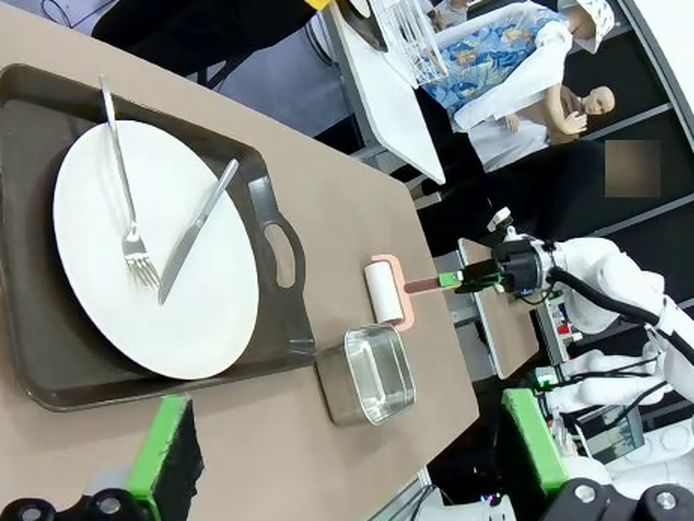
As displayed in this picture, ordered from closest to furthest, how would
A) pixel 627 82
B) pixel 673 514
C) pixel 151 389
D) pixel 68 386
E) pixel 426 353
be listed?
pixel 673 514, pixel 68 386, pixel 151 389, pixel 426 353, pixel 627 82

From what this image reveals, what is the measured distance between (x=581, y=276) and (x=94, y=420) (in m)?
0.78

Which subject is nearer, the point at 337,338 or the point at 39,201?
the point at 39,201

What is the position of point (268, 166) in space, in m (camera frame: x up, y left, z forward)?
(0.133, 0.110, 0.760)

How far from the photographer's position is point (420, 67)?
6.862 ft

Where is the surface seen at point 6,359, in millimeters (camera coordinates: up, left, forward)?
(-70, 240, 330)

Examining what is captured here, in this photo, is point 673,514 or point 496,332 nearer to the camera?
point 673,514

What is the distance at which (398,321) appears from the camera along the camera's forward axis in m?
0.89

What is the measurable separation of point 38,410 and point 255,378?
0.27m

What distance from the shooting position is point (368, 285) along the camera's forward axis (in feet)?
3.01

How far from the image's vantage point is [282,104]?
9.437 feet

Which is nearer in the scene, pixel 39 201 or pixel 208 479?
pixel 39 201

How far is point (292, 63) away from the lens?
3.17 metres

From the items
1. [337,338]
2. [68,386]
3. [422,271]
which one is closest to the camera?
[68,386]

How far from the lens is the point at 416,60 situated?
202.8cm

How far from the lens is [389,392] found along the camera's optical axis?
2.589ft

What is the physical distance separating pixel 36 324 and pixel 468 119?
2041mm

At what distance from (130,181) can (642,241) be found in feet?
14.92

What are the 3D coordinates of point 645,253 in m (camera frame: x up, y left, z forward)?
(0.052, -2.507, 4.139)

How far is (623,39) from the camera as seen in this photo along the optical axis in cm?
401.3

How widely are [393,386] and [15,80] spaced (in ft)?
2.10

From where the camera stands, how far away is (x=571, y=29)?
2076 mm

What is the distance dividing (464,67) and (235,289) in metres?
1.92
